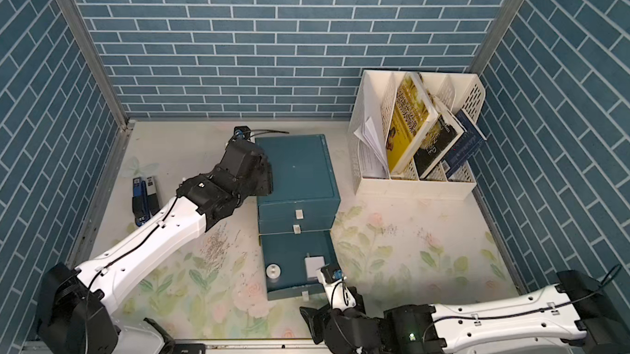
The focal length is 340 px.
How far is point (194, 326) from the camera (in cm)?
80.2
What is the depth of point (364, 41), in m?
1.03
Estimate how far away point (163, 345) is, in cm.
64.4
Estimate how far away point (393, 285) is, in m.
0.88
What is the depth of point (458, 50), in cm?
105.9
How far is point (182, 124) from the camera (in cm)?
122.8
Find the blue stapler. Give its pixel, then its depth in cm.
(140, 188), 102.0 cm
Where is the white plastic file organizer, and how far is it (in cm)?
(412, 134), 94.4 cm
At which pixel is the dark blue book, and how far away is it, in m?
(472, 137), 0.975 m
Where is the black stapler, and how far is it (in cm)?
(150, 180), 102.7 cm
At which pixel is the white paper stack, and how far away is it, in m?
(365, 131), 0.854 m
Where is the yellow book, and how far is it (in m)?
(416, 112), 0.934 m
